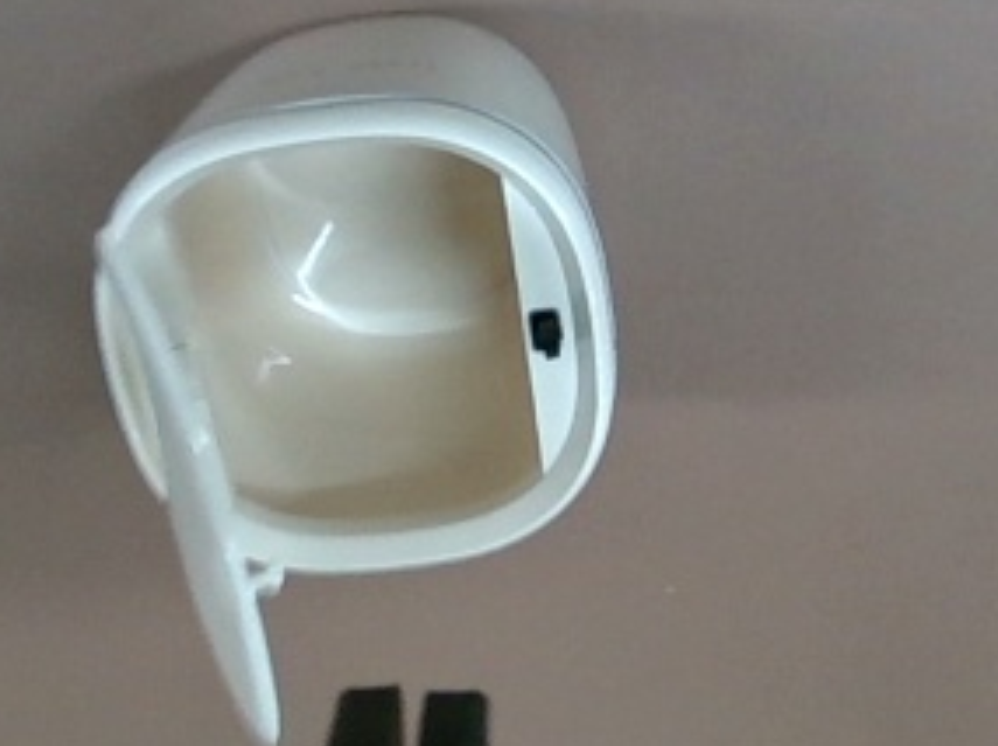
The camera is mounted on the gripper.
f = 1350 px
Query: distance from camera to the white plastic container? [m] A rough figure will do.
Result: 0.50 meters.
